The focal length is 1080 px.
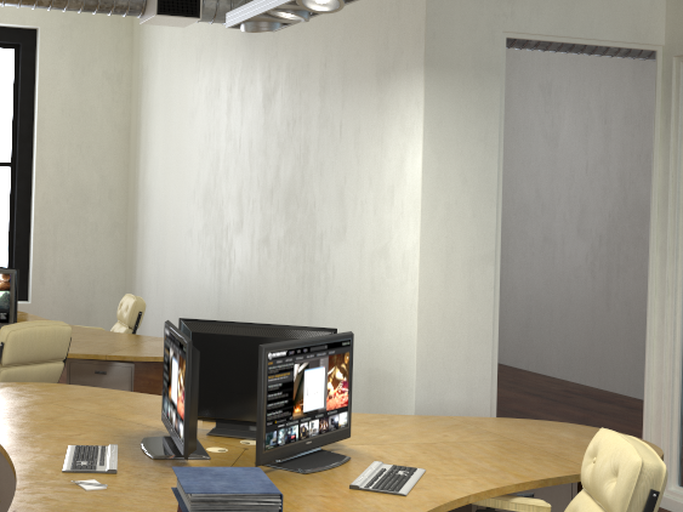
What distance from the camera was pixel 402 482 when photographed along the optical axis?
4.60 metres

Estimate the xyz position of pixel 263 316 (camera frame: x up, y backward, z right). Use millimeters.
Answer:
(-499, -8994, -652)

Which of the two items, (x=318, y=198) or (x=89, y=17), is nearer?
(x=318, y=198)

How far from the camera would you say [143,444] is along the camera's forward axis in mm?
4946

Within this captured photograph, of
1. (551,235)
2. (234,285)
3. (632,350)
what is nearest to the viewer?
(234,285)

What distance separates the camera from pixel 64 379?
11.1 meters

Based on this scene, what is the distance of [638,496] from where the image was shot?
13.7ft

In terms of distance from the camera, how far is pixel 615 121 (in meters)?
12.4

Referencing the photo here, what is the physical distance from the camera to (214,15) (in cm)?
907

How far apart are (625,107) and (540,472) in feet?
26.1

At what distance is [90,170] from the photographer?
41.8 ft

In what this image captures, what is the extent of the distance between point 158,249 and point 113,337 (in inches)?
117

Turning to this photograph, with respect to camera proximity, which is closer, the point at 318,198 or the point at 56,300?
the point at 318,198

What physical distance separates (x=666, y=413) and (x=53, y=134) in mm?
7806

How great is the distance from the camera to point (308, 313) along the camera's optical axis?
323 inches

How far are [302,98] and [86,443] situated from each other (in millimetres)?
4094

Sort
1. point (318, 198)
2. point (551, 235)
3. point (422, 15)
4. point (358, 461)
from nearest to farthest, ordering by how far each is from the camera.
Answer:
1. point (358, 461)
2. point (422, 15)
3. point (318, 198)
4. point (551, 235)

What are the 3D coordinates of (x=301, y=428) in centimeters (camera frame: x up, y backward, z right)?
(-76, -482, -18)

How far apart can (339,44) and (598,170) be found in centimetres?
561

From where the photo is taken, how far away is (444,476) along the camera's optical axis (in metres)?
4.82

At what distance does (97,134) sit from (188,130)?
2.35 metres

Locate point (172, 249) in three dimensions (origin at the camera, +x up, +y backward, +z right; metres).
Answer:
(0.07, -11.27, -1.78)

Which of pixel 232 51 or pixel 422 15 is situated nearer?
pixel 422 15
